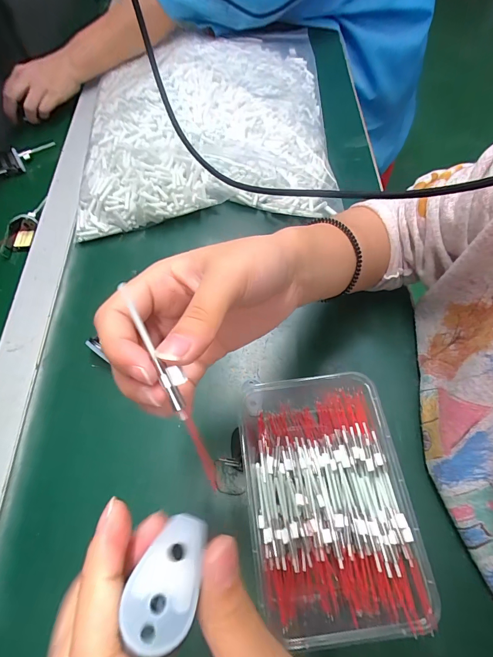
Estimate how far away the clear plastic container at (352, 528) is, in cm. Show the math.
Edge pixels: (319, 376), (352, 645)
Physical size ≈ 21.4 cm
Apparent size = √((352 - 319)² + (645 - 376)²) = 271 px
Focal length ≈ 340 px
Depth = focal length × physical size / apparent size = 340 × 21.4 / 271 = 26.8 cm
